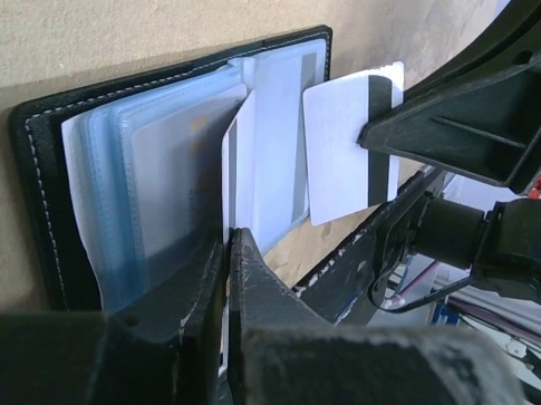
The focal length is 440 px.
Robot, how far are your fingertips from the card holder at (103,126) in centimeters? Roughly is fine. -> 6 centimeters
